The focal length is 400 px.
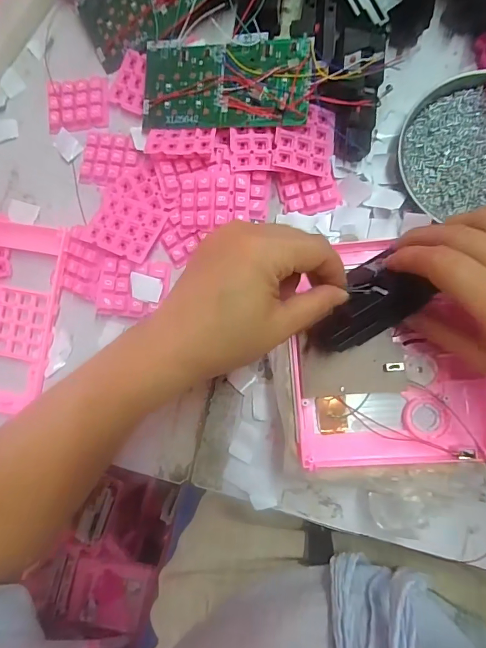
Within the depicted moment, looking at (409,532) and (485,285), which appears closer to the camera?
(485,285)

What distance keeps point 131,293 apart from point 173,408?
0.103 metres

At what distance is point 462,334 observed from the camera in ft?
0.802

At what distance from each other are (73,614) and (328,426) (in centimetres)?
72.6

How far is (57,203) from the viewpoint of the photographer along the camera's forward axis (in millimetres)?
372

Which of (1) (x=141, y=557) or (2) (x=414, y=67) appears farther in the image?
(1) (x=141, y=557)

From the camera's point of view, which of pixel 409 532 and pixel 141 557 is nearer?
pixel 409 532

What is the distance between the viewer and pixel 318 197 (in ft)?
1.110

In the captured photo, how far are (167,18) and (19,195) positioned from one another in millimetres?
210

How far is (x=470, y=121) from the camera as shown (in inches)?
13.09

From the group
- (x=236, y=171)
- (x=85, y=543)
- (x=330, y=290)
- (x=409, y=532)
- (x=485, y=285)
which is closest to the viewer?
(x=485, y=285)

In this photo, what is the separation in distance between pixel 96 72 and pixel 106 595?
2.681ft

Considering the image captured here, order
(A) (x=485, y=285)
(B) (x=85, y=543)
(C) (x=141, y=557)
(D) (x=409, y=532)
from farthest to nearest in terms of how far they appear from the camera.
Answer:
(C) (x=141, y=557) > (B) (x=85, y=543) > (D) (x=409, y=532) > (A) (x=485, y=285)

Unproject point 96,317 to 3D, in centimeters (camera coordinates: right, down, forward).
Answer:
(-13.0, -0.6, 35.2)

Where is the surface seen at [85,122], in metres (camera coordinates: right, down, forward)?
(-0.149, -0.190, 0.374)

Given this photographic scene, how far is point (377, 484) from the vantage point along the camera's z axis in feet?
0.927

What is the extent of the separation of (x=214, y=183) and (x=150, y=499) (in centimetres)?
71.7

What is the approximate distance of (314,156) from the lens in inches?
13.06

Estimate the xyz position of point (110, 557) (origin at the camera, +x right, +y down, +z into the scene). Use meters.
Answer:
(-0.242, 0.427, 0.724)

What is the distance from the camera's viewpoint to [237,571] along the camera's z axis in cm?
38.1

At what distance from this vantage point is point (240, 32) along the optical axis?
12.90 inches

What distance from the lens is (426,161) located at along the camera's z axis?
1.103ft

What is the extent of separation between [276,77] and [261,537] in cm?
41.3
